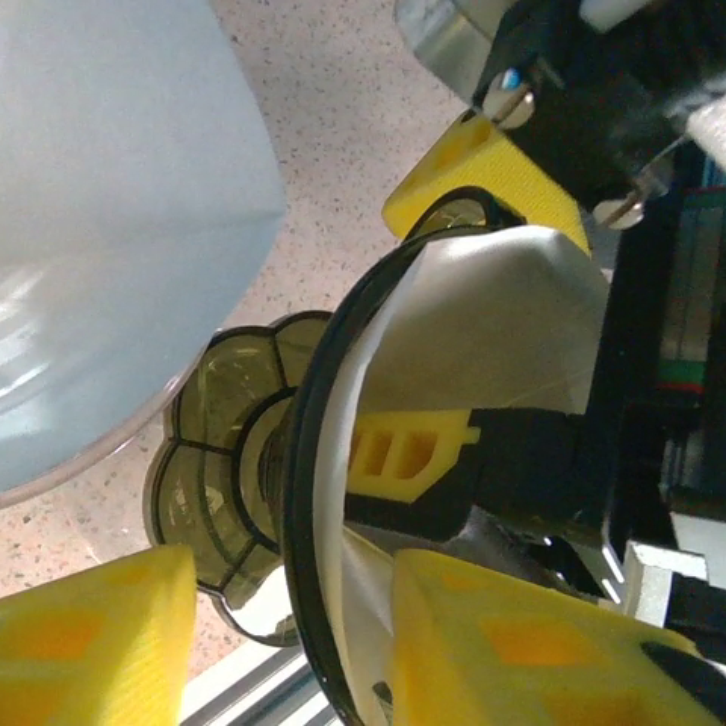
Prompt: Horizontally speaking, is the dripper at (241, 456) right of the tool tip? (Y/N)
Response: N

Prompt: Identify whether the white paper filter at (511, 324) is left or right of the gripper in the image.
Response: Right

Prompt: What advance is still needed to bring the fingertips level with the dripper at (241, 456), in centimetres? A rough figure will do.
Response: Approx. 7 centimeters

